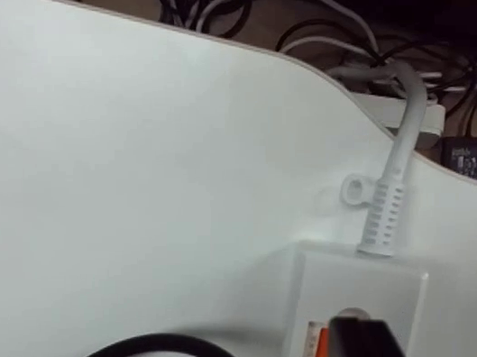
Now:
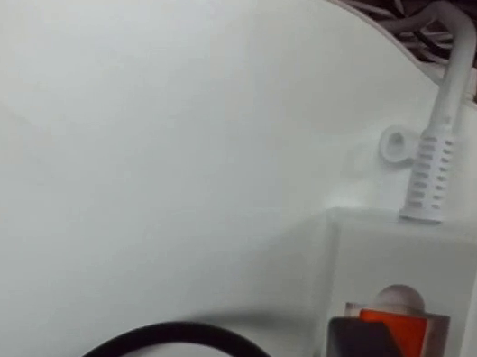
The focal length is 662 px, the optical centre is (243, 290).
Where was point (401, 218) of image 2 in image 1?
[358, 252]
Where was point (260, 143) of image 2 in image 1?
[240, 183]
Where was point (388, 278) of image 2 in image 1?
[345, 301]
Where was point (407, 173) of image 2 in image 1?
[364, 214]
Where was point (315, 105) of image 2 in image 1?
[288, 152]
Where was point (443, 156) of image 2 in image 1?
[393, 201]
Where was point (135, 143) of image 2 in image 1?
[133, 178]
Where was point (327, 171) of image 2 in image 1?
[297, 209]
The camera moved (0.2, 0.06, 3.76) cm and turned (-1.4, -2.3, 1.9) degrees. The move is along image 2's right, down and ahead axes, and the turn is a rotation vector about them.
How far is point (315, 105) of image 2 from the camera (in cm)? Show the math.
Same point in image 1: (288, 152)
Lens distortion: small
Corrected for the turn = (288, 152) rotated by (1.4, 2.3, -1.9) degrees = (310, 133)
Disparity in y = 133 − 105 = 28 px
Pixels from centre = 133 − 290 = -157 px
Depth = (focal length × move down − pixels from centre × move ahead) / disparity = (662 × 0.06 − (-157) × 3.76) / 28 = (39.72 − (-590.32)) / 28 = 630.04 / 28 = 22.5 cm
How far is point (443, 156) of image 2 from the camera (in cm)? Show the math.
Same point in image 1: (393, 201)
Lens distortion: small
Corrected for the turn = (393, 201) rotated by (1.4, 2.3, -1.9) degrees = (418, 178)
Disparity in x = 418 − 443 = -25 px
Pixels from centre = 418 − 243 = 175 px
Depth = (focal length × move right − pixels from centre × move ahead) / disparity = (662 × 0.2 − 175 × 3.76) / (-25) = (132.4 − 658) / (-25) = -525.6 / (-25) = 21.0 cm
